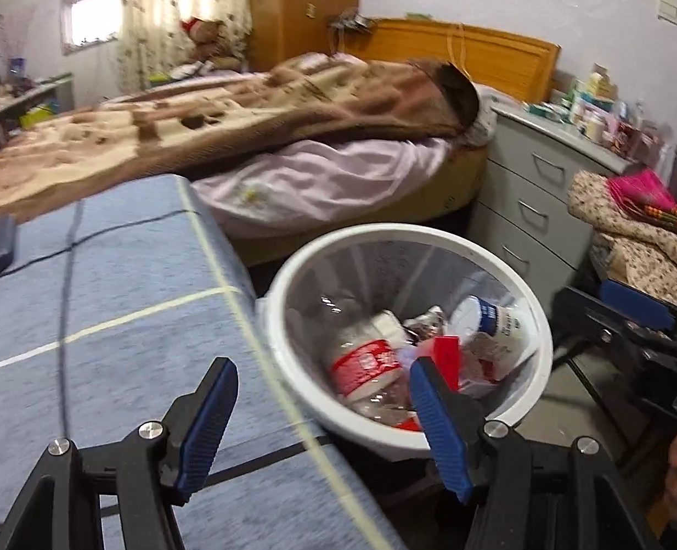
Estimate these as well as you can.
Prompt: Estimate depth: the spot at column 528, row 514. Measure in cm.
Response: The depth is 4.6 cm.

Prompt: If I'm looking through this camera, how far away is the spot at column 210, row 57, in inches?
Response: The depth is 78.9 in.

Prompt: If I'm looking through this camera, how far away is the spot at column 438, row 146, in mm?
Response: I'd estimate 769 mm.

